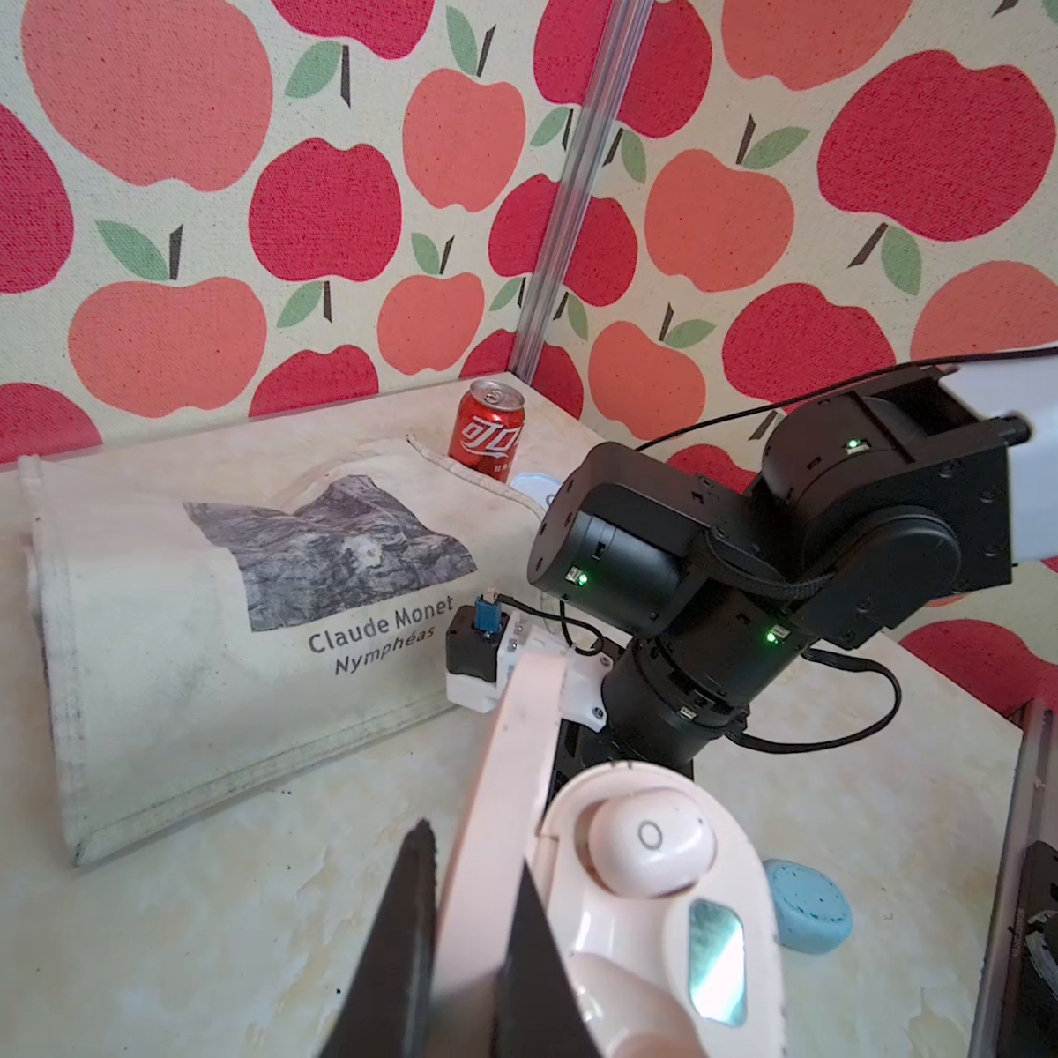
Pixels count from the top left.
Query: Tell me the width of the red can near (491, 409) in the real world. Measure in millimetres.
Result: 61 mm wide.
